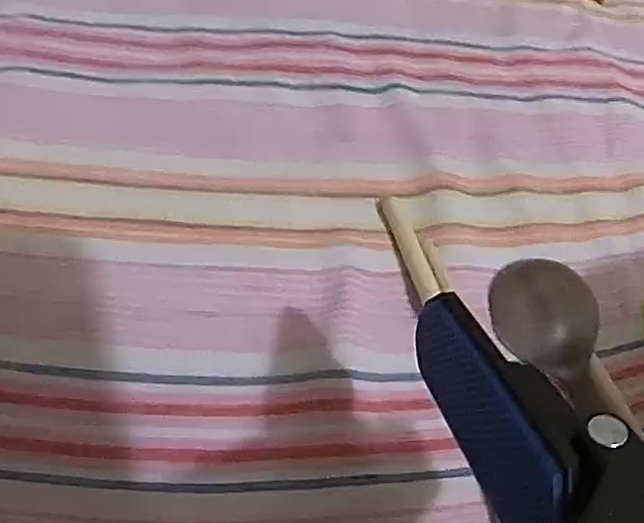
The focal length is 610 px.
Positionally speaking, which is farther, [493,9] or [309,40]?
[493,9]

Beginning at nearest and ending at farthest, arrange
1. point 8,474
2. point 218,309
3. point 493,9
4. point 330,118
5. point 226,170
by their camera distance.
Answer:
point 8,474
point 218,309
point 226,170
point 330,118
point 493,9

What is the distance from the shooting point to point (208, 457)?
0.140 meters

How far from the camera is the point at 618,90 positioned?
25.6 cm

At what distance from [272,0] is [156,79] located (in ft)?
0.230

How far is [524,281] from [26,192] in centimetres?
15.4

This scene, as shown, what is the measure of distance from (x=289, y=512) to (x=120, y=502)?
0.039 metres

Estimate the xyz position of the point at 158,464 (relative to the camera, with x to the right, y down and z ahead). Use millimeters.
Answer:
(-36, 49, 136)

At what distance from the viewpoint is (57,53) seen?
19.5cm

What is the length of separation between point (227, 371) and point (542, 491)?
3.66 inches

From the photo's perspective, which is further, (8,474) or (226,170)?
(226,170)

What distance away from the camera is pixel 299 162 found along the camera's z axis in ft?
0.638

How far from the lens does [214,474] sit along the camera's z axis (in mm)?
138

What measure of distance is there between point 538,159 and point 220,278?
0.128 metres

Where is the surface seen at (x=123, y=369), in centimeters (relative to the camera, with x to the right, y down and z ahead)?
(-4.8, 2.8, 14.5)

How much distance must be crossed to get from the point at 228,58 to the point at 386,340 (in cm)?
11.7

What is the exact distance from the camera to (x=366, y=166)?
0.199 m

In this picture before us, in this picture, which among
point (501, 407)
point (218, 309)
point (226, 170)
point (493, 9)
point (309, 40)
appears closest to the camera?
point (501, 407)

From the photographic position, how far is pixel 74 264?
6.17 inches

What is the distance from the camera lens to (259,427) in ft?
0.482

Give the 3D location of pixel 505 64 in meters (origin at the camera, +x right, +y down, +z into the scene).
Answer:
(0.082, -0.079, 0.247)

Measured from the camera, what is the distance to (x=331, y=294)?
172 mm

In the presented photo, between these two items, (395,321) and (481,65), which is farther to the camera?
(481,65)
